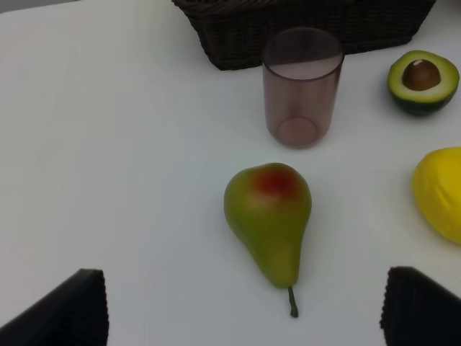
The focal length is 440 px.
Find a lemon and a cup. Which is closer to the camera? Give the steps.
Lemon: at (437, 173), depth ≈ 35.1 cm
Cup: at (303, 58), depth ≈ 39.1 cm
Depths: 35.1 < 39.1
Answer: lemon
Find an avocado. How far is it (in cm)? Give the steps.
Position in the image: (423, 79)
Endpoints: (412, 113), (431, 53)
Size in the image = √((431 − 412)² + (113 − 53)²) = 63 px
Real size ≈ 6.2 cm
Depth = focal length × real size ÷ size in the image = 440 × 6.2 ÷ 63 = 43.3 cm
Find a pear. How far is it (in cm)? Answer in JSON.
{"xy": [268, 202], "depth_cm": 33.5}
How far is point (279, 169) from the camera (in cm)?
34.5
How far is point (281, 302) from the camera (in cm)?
34.8
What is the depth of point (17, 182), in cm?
42.2
